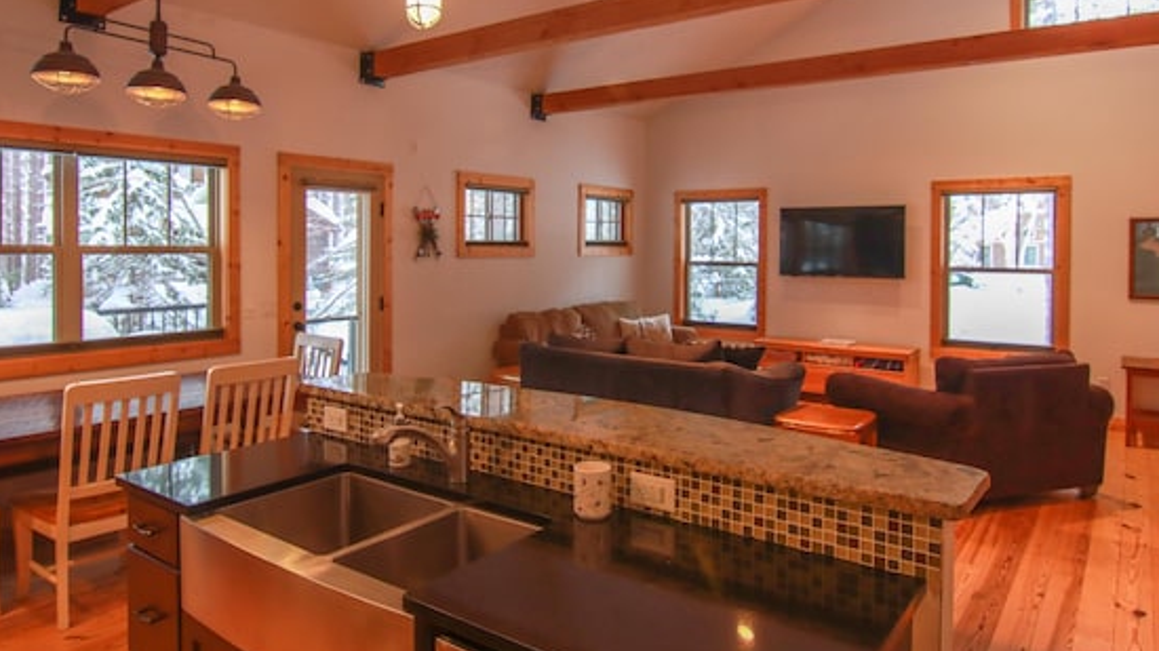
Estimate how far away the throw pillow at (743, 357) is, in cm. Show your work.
Endpoints: (721, 352), (762, 357)
Real span ≈ 24.9 cm
Span in the image = √((762 − 721)² + (357 − 352)²) = 41 px
Focal length ≈ 750 px
Depth = focal length × real span ÷ span in the image = 750 × 24.9 ÷ 41 = 455.5 cm
